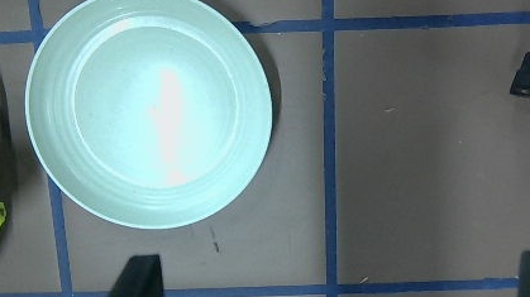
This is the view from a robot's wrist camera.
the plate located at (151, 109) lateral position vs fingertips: left 14.1cm
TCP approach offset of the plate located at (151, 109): 33.3cm
